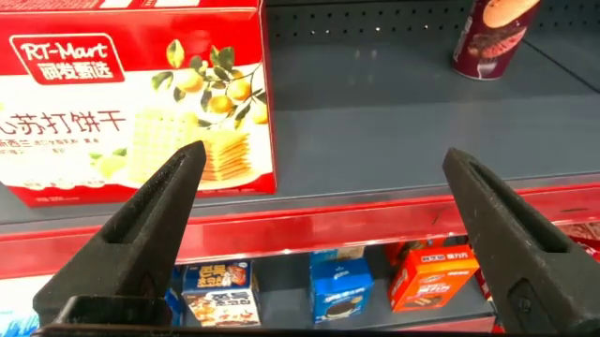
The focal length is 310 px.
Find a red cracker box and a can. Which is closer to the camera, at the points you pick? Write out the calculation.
Red cracker box: at (131, 94), depth ≈ 17.3 cm
Can: at (492, 37), depth ≈ 35.2 cm
Depths: 17.3 < 35.2
Closer: red cracker box
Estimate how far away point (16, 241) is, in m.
0.226
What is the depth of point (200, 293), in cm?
44.0
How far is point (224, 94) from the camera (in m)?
0.179
